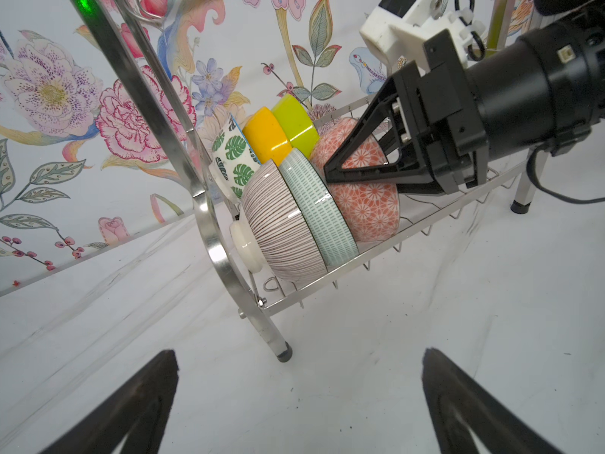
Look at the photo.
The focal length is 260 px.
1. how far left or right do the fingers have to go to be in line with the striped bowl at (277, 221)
1.5 cm to the left.
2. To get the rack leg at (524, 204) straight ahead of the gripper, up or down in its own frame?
Down.
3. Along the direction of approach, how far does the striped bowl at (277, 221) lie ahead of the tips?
10.7 cm.
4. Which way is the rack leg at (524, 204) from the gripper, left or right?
Right.
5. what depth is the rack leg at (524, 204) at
28.6 cm.
